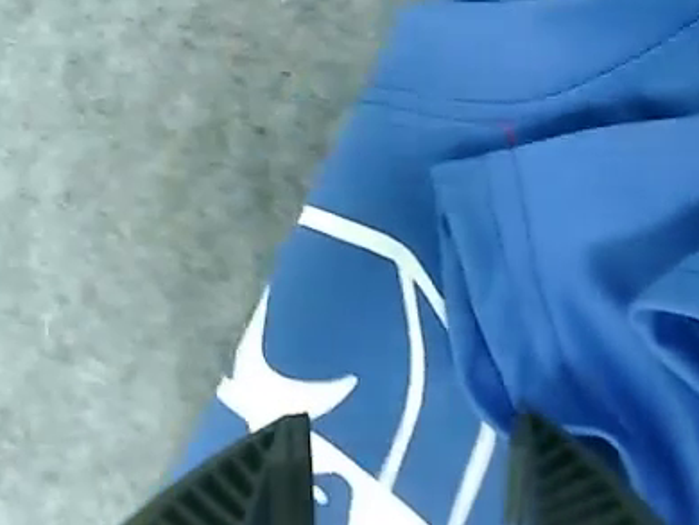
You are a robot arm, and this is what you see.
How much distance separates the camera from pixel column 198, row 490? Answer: 0.110 m.
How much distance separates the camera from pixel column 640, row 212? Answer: 0.175 m.
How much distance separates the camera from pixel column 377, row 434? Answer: 0.198 m.
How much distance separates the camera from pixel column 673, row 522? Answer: 0.178 m.
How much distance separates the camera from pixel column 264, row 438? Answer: 0.124 m.
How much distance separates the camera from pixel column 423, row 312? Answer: 0.192 m.
